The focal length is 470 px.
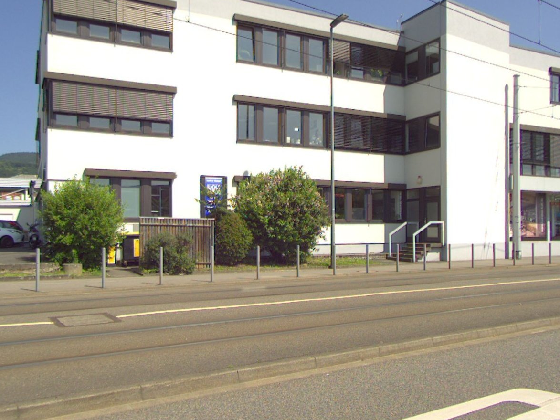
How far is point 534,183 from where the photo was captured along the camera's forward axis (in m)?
27.6

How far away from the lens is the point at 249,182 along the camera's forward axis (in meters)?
18.4

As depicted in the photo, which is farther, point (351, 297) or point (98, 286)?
point (98, 286)

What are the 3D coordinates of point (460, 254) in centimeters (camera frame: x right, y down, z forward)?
(869, 208, 2405)

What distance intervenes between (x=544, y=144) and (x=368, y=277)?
852 inches

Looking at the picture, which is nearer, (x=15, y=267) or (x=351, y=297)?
(x=351, y=297)

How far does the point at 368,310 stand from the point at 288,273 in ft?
19.3

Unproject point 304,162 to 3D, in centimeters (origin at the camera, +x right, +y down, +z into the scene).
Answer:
(111, -216, 2256)

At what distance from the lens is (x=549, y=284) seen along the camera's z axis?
489 inches

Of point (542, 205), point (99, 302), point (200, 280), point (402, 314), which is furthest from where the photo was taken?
point (542, 205)

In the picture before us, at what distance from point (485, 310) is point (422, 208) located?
16.6 meters

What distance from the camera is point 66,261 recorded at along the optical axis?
512 inches

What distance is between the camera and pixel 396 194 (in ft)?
84.5

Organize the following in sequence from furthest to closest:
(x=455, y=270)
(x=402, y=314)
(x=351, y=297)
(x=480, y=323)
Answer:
(x=455, y=270)
(x=351, y=297)
(x=402, y=314)
(x=480, y=323)

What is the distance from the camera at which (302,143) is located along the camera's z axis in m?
22.5

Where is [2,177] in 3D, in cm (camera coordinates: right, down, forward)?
(-4070, -460, 6504)

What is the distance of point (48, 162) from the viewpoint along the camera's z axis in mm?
16860

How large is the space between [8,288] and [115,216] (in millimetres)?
5524

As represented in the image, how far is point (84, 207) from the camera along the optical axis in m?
13.9

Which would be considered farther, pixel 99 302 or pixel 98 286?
pixel 98 286

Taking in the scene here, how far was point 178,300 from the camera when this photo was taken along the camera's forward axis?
8375 mm

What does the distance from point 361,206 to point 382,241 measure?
2177 millimetres

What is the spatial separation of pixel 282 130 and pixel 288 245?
6310 millimetres
